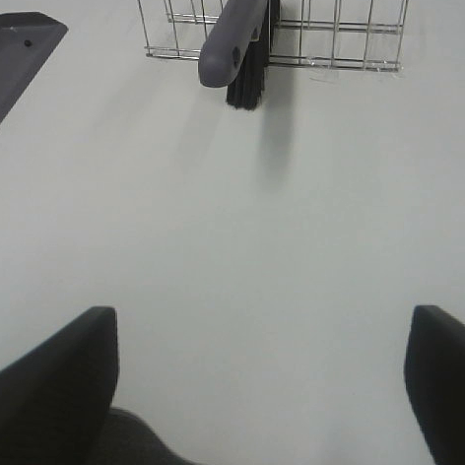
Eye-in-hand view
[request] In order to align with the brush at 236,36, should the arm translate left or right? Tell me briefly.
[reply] Horizontally, the brush at 236,36 is offset from the gripper to the left.
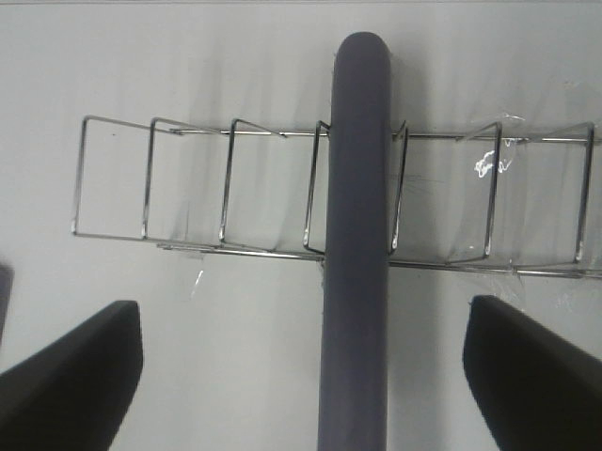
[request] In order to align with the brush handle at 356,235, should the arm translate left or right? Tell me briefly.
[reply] Horizontally, the brush handle at 356,235 is offset from the gripper to the right.
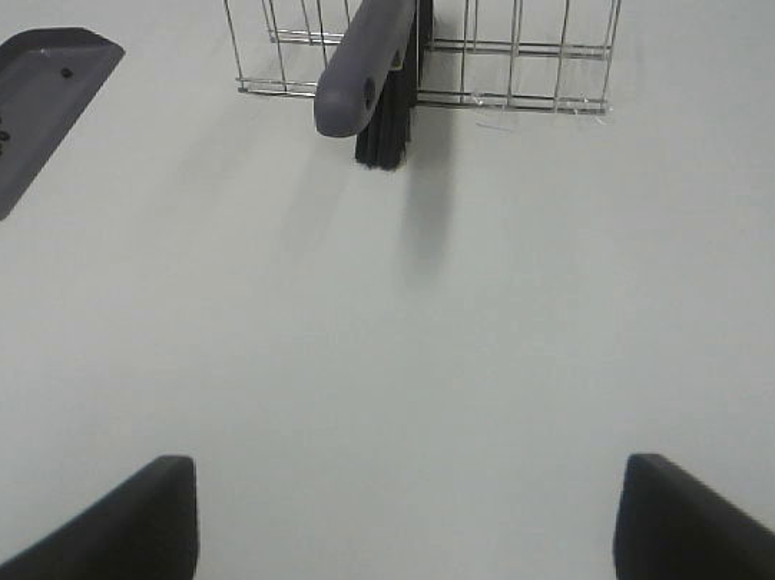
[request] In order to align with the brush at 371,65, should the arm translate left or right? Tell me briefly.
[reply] Horizontally, the brush at 371,65 is offset from the gripper to the left.
